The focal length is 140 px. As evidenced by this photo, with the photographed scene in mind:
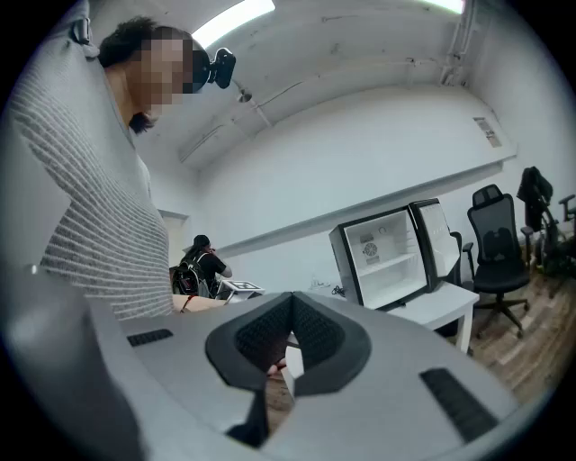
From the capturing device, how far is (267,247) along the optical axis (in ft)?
5.425

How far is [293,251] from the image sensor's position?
60.69 inches

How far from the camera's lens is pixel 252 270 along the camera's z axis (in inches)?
66.24

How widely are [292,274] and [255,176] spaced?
1.331 metres

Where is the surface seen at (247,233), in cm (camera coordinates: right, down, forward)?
(-53.6, 7.9, 165.9)

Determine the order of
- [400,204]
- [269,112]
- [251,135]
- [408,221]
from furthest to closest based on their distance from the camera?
1. [251,135]
2. [269,112]
3. [400,204]
4. [408,221]

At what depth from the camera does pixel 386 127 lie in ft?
3.957

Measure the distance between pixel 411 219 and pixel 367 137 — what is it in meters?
1.260

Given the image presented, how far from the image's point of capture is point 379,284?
28.13 inches

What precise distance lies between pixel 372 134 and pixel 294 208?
4.188ft

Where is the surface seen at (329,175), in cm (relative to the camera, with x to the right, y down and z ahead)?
(42.6, -57.0, 140.3)

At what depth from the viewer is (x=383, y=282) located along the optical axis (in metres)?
0.711

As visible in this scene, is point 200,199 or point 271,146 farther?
point 200,199

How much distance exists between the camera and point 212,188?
2.035m

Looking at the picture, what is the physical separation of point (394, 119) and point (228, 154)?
2.495m

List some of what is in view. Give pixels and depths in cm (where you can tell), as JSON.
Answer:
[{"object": "fridge", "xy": [388, 253], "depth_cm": 74.0}, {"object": "plate", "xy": [294, 362]}]

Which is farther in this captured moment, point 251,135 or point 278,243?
point 251,135

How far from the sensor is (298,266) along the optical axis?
1504 mm
